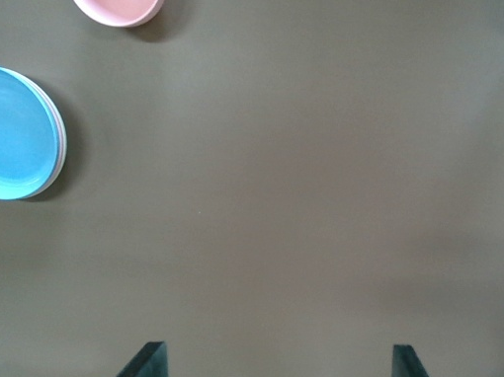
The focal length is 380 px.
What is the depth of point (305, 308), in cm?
64.6
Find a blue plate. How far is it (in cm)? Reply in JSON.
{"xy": [21, 132], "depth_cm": 59.4}
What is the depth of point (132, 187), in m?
0.615
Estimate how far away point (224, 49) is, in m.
0.563
